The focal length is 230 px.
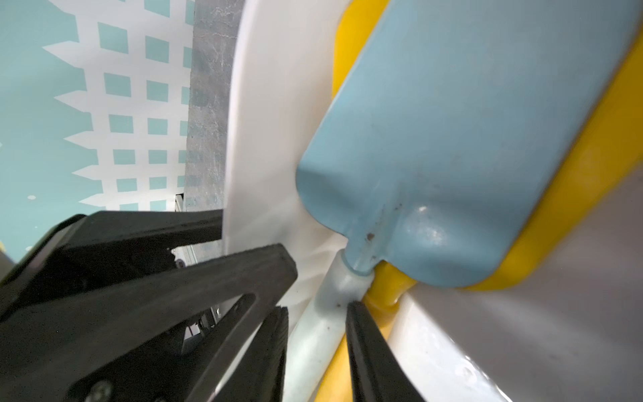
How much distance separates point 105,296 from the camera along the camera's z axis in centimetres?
6.4

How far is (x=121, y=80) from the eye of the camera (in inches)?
13.48

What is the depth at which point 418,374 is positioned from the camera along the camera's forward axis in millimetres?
104

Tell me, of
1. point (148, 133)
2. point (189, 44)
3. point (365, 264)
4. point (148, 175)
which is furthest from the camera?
point (148, 175)

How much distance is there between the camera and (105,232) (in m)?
0.09

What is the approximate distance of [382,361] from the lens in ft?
0.22

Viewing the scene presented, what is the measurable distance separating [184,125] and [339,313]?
0.46m

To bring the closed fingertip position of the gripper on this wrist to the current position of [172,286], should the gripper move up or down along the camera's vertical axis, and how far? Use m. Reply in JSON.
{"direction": "up", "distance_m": 0.026}

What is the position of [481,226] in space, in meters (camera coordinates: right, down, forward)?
(0.052, 0.009, 0.070)

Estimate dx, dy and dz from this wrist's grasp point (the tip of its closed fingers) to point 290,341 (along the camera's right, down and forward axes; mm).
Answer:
(-13, 11, 8)

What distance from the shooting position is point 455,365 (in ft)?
0.30

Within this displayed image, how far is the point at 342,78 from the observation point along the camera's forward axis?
0.235 feet

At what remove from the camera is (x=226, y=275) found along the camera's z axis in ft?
0.24

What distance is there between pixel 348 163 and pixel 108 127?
467mm

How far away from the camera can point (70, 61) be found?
0.30m

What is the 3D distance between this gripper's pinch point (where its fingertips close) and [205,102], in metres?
0.30

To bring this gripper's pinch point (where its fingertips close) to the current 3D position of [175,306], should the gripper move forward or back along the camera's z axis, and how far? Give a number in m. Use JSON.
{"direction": "back", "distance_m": 0.030}

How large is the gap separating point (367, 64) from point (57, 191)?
0.55 meters

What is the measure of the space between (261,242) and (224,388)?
42 mm

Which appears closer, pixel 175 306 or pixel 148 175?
pixel 175 306

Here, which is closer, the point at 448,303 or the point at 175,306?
the point at 175,306

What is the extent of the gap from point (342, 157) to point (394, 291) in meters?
0.06

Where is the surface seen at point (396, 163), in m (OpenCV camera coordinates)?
(0.026, -0.010, 0.073)

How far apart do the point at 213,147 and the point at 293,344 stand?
25.7 centimetres

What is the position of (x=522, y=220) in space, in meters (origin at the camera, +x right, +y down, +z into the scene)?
(0.060, 0.007, 0.066)

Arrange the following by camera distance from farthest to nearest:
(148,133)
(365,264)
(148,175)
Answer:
1. (148,175)
2. (148,133)
3. (365,264)

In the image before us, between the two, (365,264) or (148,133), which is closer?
(365,264)
